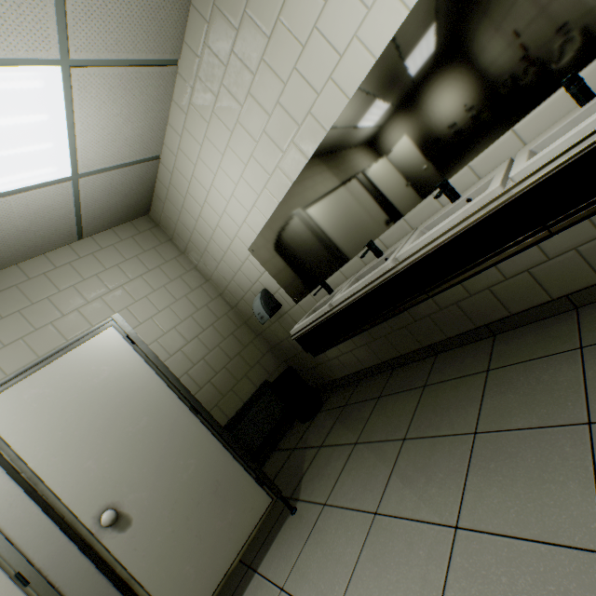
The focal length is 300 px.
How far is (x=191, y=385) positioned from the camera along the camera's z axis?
3.36m

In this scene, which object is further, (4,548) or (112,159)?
(112,159)

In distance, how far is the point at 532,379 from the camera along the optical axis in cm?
163

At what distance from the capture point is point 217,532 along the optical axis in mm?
1930

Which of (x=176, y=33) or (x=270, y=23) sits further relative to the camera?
(x=176, y=33)

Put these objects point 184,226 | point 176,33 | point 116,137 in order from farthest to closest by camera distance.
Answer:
point 184,226, point 116,137, point 176,33

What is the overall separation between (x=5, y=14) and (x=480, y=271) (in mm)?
2781

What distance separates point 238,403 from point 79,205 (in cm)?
270

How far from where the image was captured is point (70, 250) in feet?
10.9

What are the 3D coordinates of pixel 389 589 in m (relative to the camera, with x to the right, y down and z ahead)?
(0.39, 1.25, 1.28)

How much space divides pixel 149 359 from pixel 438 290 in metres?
1.99

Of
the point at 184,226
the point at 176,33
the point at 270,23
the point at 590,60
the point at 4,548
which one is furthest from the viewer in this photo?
the point at 184,226

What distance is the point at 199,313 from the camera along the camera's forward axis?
377 cm

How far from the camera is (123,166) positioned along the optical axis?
2.99 m

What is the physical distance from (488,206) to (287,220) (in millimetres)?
1734

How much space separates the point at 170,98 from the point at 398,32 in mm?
2066

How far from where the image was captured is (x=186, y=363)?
3432 millimetres

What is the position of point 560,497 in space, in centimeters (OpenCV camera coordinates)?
(97, 74, 110)

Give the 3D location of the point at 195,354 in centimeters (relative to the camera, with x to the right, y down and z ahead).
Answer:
(-122, 67, 352)

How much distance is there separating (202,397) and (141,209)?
2.45 m

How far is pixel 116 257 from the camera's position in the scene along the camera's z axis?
3.55 metres

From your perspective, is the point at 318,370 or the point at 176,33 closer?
the point at 176,33

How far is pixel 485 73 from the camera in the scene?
1515 mm
